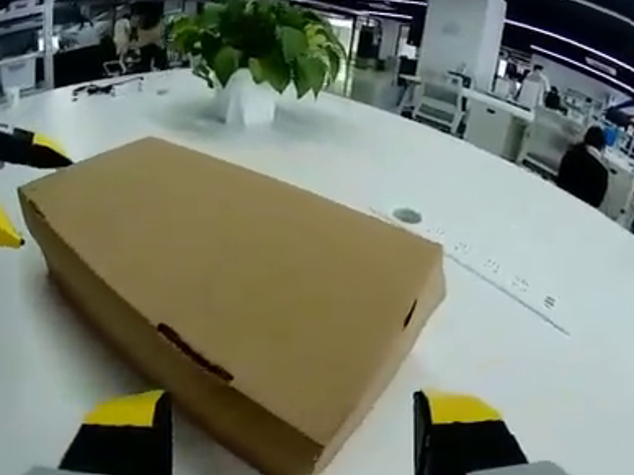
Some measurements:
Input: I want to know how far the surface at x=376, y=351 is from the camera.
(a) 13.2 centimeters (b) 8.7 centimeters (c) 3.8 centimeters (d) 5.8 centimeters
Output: a
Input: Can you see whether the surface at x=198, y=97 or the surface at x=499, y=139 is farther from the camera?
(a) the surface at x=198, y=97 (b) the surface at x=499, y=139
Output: b
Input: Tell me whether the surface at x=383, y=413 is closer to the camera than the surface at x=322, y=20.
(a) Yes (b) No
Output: a
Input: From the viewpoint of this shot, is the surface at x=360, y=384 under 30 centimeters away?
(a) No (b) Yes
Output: b
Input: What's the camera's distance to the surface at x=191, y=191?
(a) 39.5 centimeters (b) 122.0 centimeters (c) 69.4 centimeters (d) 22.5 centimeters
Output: d
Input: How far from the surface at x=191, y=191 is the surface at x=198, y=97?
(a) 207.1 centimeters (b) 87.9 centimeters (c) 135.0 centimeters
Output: b
